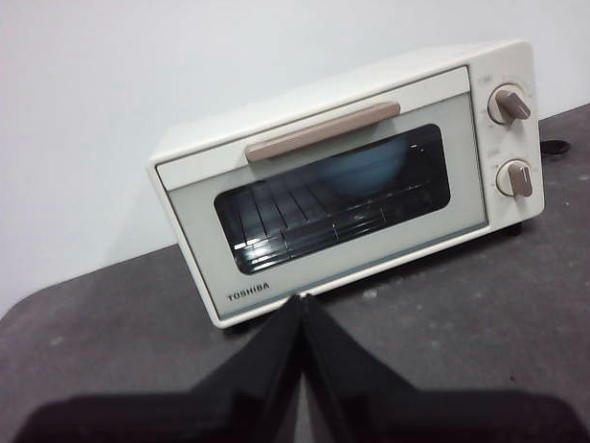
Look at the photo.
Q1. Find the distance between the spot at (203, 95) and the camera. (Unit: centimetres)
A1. ~68.3 cm

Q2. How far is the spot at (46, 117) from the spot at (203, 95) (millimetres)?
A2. ~230 mm

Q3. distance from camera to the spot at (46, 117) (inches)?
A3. ~25.6 in

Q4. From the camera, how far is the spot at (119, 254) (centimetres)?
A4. ~74.0 cm

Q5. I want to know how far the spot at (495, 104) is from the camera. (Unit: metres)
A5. ~0.396 m

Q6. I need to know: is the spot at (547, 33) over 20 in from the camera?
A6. Yes

